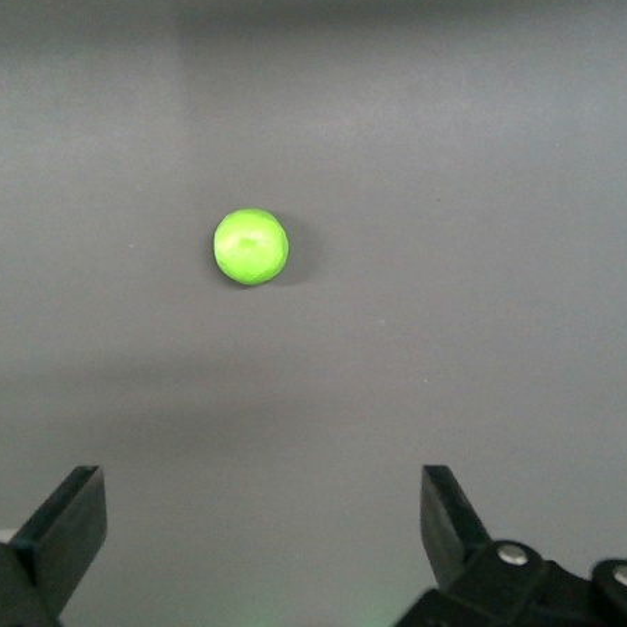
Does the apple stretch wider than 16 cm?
No.
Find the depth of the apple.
~52.8 cm.
